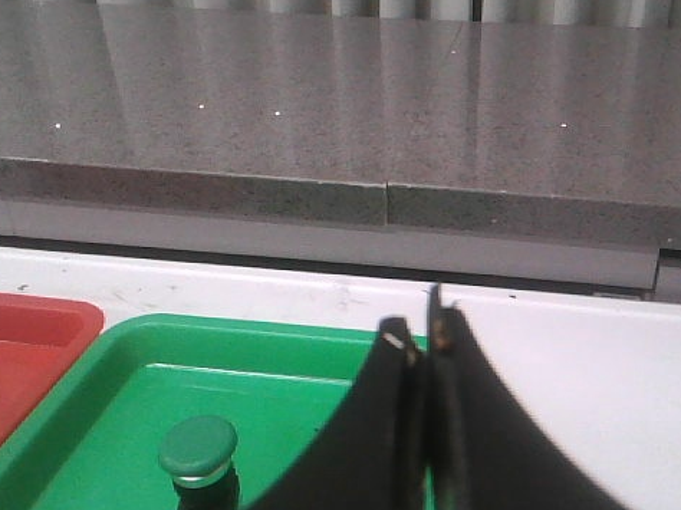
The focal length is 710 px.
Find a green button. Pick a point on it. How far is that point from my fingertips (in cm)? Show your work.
Where the fingertips would meet: pixel (428, 368), depth ~ 11.7 cm
Green button: pixel (196, 450), depth ~ 34.7 cm
Forward = object depth - fingertip depth = 34.7 - 11.7 = 23.0 cm
Right of the fingertips ~ -10.7 cm
Down from the fingertips ~ 10.2 cm
Total distance = sqrt(forward**2 + right**2 + down**2) = sqrt(23.0**2 + (-10.7)**2 + 10.2**2) = 27.3 cm
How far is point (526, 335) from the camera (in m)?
0.554
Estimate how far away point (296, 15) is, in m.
1.161
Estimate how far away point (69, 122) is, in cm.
71.0
